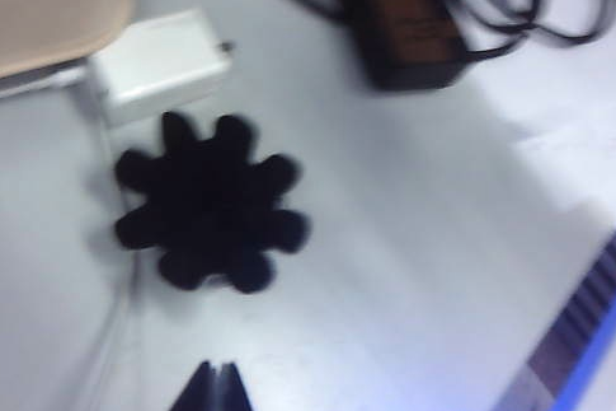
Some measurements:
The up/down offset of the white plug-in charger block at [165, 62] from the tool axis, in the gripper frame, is 3.1 cm down.
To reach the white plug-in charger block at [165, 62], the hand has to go left.
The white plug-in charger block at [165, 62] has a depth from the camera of 30.1 cm.
